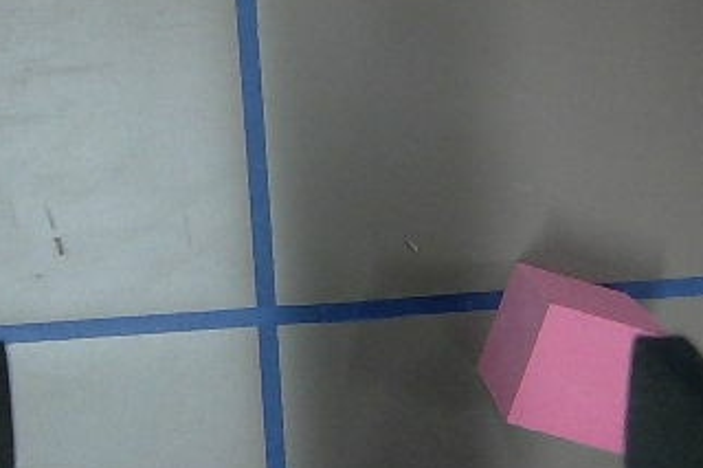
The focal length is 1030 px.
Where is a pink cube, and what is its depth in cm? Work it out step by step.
Location: (556, 363)
Opposite edges: (542, 431), (593, 284)
Apparent span = sqrt((593 - 542)**2 + (431 - 284)**2) = 156 px
Actual span ~ 7.6 cm
Distance from the camera = focal length * actual span / apparent span = 1030 * 7.6 / 156 = 50.2 cm
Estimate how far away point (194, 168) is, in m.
0.506
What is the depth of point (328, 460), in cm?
53.0
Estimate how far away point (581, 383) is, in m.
0.458
